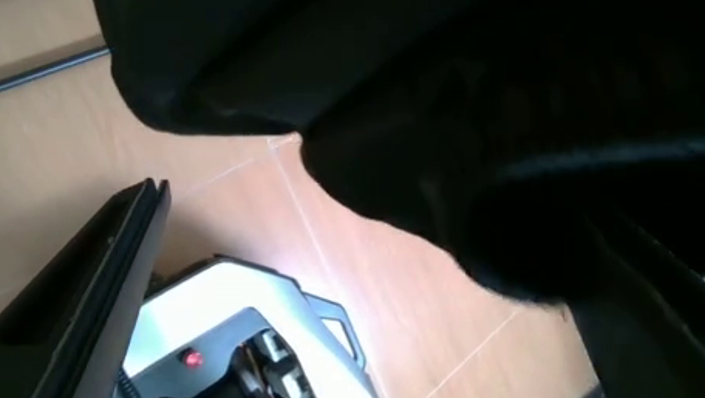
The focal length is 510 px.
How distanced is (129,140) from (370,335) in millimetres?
756

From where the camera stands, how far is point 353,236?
1.293 metres

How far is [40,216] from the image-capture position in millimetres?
893

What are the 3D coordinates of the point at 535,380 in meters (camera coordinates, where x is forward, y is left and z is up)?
(1.681, -0.597, -0.595)

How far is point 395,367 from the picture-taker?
1.346m

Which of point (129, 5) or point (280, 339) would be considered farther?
point (280, 339)

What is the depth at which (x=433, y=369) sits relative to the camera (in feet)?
4.676

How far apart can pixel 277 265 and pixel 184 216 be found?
24.6 cm

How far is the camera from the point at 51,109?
2.984 feet

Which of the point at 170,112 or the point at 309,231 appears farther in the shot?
the point at 309,231

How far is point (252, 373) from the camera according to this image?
0.955 metres

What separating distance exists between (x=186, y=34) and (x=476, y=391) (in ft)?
4.956

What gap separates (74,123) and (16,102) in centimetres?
10.3

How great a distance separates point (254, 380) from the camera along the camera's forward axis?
906 millimetres

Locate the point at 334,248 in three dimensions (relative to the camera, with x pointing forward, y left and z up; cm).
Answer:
(125.7, 4.8, -12.3)

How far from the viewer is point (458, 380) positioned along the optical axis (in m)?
1.494

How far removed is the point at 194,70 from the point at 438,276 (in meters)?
1.255

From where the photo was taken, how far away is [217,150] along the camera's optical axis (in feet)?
3.592

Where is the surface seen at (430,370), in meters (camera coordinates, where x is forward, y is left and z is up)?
(1.418, -0.216, -0.481)

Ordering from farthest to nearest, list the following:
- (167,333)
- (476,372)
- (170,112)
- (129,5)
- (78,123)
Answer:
(476,372)
(78,123)
(167,333)
(170,112)
(129,5)

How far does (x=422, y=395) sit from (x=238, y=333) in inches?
29.51

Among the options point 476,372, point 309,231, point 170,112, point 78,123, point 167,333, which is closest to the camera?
point 170,112
